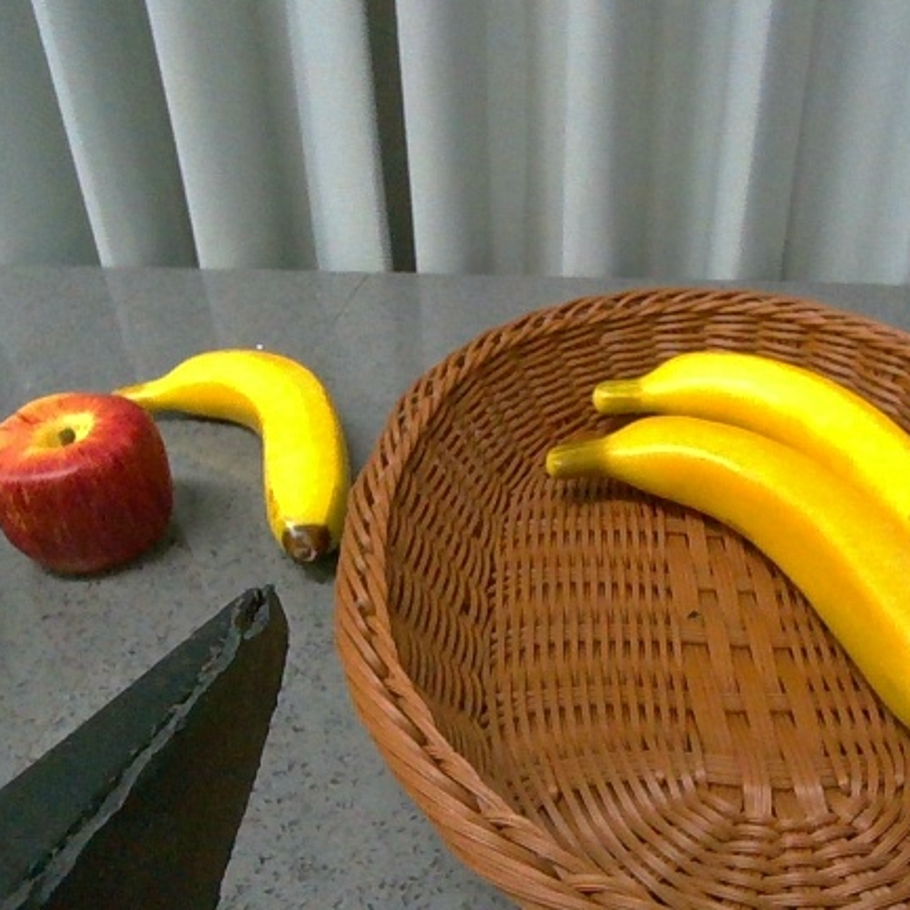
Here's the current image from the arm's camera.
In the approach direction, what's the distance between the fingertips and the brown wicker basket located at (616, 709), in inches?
4.4 in.

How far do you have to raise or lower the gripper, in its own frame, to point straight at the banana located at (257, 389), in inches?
4.9 in down.

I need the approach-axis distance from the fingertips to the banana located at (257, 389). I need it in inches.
11.2 in.

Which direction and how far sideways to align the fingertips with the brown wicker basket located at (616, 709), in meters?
0.020 m right.

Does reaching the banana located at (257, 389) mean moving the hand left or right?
Left.

